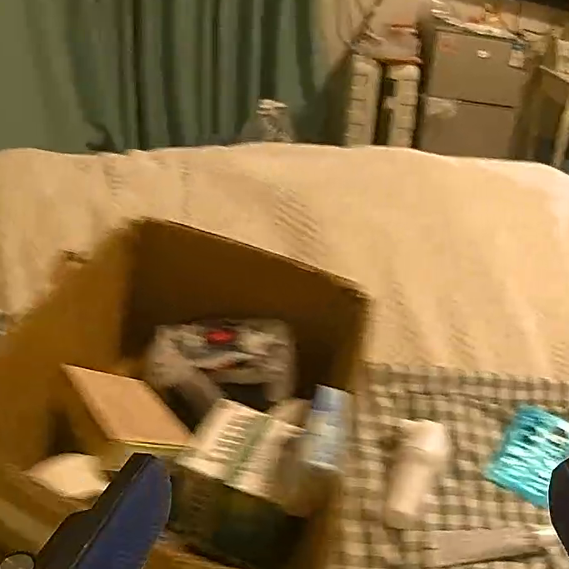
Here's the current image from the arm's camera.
Want the teal blister tray near column 533, row 454 closer to the image centre? Push it from which side, right or left?
Answer: right
If the camera panned left, would the teal blister tray near column 533, row 454's distance from the centre of the view grow?
Answer: yes
